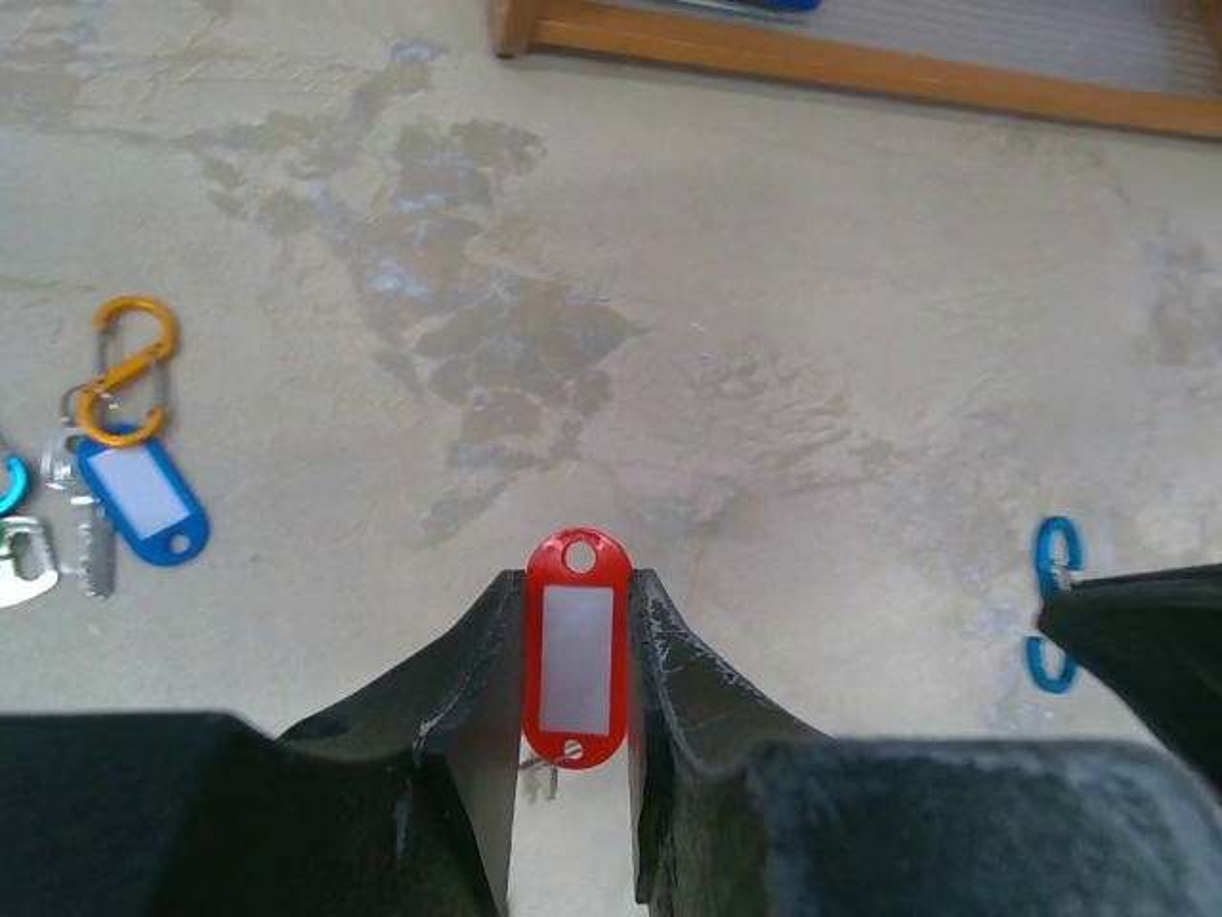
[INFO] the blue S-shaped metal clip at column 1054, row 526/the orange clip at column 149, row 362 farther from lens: the blue S-shaped metal clip
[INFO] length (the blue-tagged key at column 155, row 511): 1.6 in
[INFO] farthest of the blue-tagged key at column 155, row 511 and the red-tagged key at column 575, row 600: the blue-tagged key
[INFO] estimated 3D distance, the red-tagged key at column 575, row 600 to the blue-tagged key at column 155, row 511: 6.1 in
